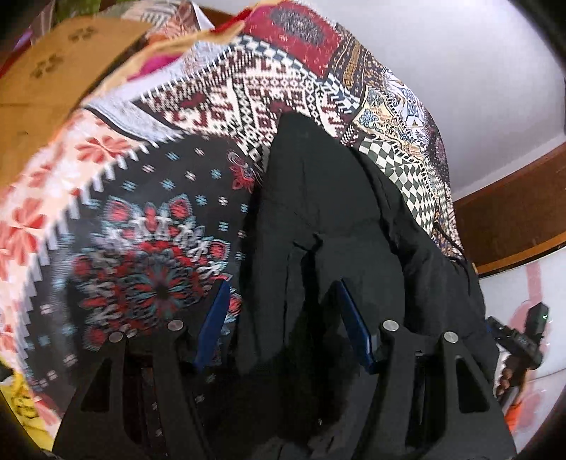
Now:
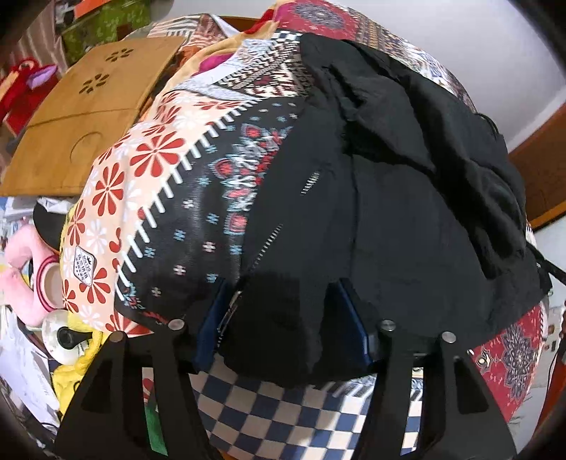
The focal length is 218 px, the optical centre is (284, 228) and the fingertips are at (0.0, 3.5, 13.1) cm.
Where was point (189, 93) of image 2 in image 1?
[92, 118]
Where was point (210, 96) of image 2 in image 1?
[113, 125]
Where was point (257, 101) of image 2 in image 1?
[161, 142]
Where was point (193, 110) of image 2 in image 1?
[70, 159]
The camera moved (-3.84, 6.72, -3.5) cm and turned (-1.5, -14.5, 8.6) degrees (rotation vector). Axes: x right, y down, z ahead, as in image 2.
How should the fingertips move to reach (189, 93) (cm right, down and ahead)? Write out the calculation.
Same point in image 1: (92, 118)
Lens distortion: too large to triangulate
Depth ≈ 17.5 cm
Right of the camera ≈ -9.6 cm
Down from the camera ≈ -13.7 cm
From the fingertips = (right, down, depth) - fingertips = (-9.6, -13.7, 17.5) - (0.0, 3.5, 13.1) = (-9.6, -17.2, 4.4) cm
Between the fingers? no
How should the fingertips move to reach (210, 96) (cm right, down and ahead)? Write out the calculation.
Same point in image 1: (113, 125)
Lens distortion: too large to triangulate
Depth ≈ 18.4 cm
Right of the camera ≈ -7.6 cm
Down from the camera ≈ -13.5 cm
From the fingertips = (right, down, depth) - fingertips = (-7.6, -13.5, 18.4) - (0.0, 3.5, 13.1) = (-7.6, -17.0, 5.3) cm
Between the fingers? no
